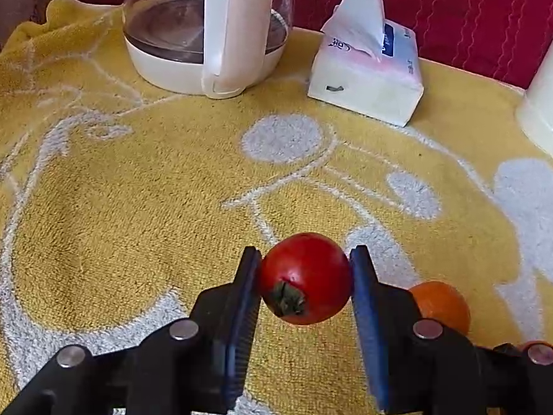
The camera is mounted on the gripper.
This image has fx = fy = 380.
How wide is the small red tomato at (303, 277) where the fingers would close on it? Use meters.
0.028 m
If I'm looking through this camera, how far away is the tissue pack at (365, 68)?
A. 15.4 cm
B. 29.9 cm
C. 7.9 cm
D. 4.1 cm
B. 29.9 cm
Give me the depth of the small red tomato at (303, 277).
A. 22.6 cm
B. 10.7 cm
B. 10.7 cm
